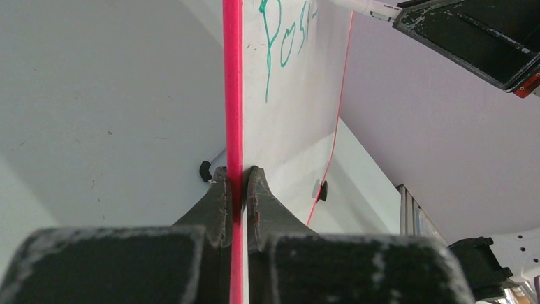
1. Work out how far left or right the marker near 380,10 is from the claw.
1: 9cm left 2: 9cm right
2
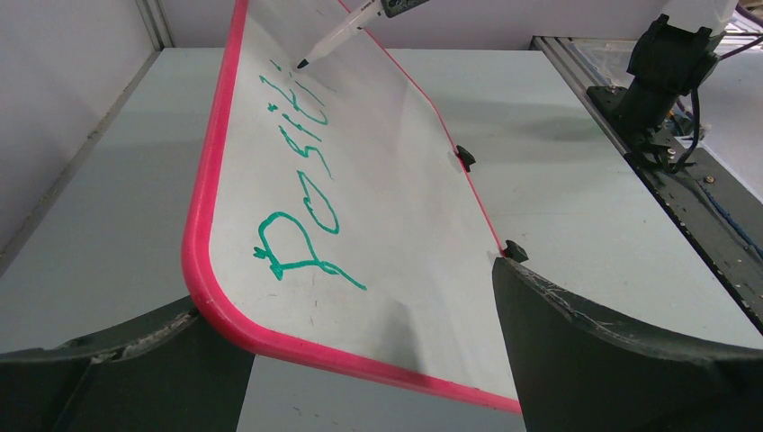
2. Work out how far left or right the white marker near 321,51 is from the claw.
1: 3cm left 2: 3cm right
1
